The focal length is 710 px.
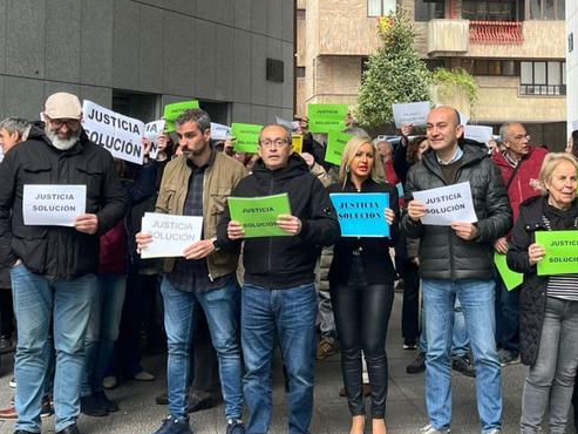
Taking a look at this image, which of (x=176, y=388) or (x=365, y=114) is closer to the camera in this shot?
(x=176, y=388)

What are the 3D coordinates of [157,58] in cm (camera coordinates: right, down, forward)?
(-276, -334, 1530)

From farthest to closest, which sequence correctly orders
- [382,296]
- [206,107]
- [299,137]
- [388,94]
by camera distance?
[388,94] → [206,107] → [299,137] → [382,296]

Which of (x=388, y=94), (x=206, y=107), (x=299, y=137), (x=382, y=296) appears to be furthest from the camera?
(x=388, y=94)

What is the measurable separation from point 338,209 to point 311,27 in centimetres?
3776

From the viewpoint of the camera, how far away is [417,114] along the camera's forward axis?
7619 millimetres

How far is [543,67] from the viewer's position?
40.5m

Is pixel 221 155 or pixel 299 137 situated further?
pixel 299 137

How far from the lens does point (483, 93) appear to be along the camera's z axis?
4045 cm

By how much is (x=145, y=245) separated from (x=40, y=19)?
9.31 m

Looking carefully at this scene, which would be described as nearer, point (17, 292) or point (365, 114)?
point (17, 292)

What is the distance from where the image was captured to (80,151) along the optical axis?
17.0 feet

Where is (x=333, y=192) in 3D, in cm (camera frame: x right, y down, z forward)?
(32, -17, 507)

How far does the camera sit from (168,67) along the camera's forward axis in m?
15.6

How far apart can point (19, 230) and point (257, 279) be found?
5.59 feet

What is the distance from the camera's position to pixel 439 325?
5.03 metres

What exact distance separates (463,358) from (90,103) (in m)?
4.33

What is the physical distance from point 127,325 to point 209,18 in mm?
11318

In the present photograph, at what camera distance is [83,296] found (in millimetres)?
5209

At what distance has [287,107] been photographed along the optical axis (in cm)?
1991

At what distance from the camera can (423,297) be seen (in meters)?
5.16

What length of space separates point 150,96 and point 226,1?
350 cm

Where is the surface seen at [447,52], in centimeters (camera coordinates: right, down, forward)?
(860, -893, 3891)
